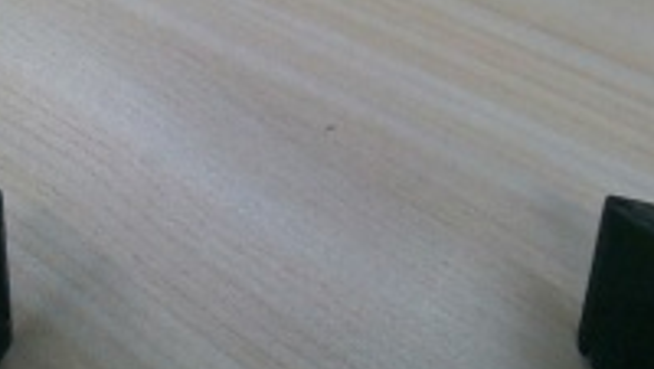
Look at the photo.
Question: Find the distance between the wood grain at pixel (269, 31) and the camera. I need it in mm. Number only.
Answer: 129

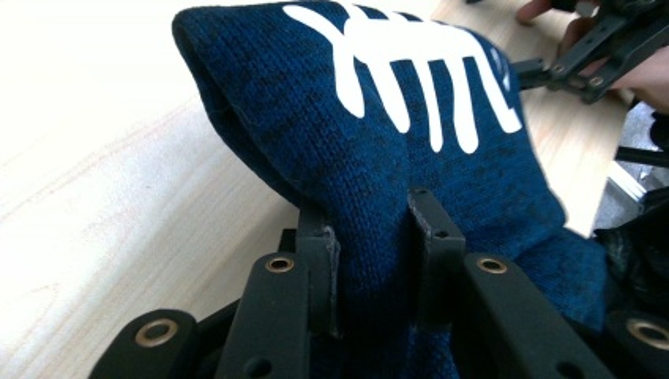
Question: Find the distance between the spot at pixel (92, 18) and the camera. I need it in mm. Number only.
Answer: 178

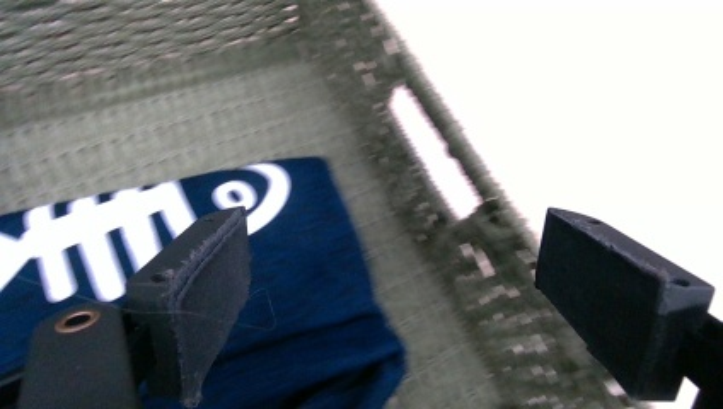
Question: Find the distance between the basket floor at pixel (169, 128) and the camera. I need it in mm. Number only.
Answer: 271

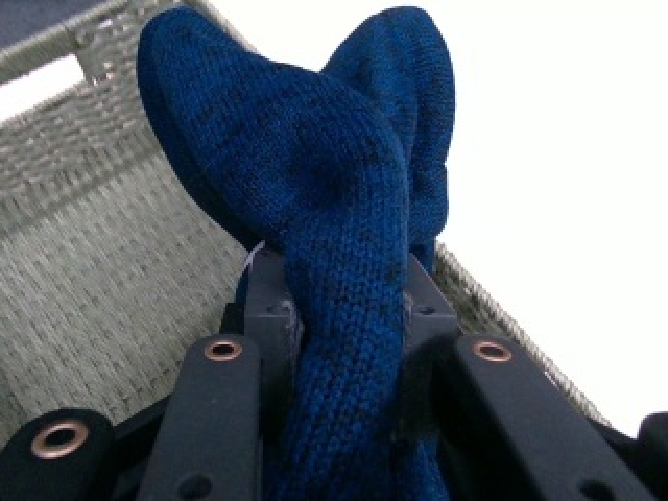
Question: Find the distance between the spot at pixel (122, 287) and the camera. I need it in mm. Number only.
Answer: 321

